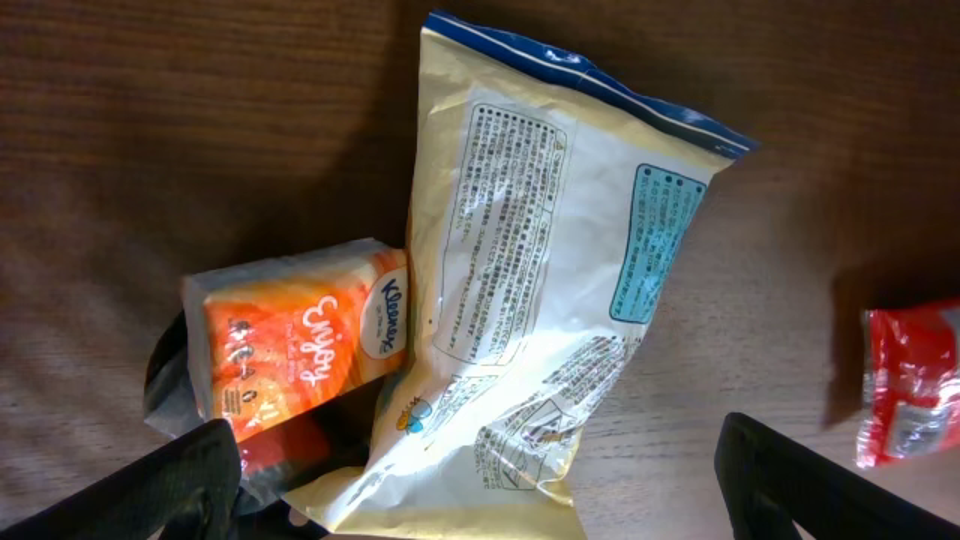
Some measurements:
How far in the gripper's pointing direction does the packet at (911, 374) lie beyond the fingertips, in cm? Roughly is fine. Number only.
14

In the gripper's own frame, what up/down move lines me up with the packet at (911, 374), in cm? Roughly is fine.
9 down

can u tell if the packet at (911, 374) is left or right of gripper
right

